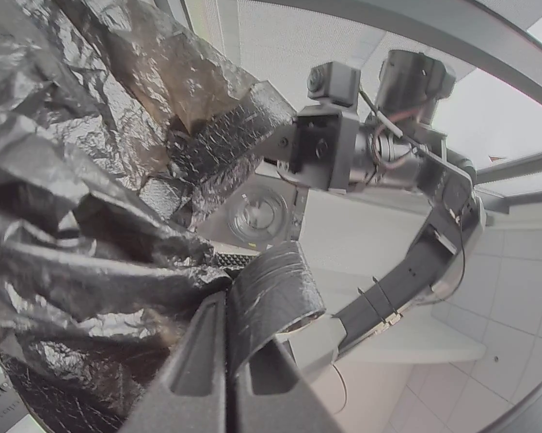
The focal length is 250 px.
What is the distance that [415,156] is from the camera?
0.21m

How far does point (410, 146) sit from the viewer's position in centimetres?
20.1

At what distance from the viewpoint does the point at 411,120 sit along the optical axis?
7.46 inches

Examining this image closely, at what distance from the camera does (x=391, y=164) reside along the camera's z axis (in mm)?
196

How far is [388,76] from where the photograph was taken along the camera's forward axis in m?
0.19

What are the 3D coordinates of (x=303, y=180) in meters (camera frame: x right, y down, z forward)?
(0.023, -0.025, 0.178)

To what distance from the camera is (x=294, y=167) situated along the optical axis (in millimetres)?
181

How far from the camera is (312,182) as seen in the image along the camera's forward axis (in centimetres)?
16.9

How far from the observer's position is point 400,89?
0.595ft

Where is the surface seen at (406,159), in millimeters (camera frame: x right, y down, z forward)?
(117, -44, 202)

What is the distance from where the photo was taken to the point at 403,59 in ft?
0.57

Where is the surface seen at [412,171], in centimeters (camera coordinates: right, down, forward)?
(12.9, -3.6, 21.5)
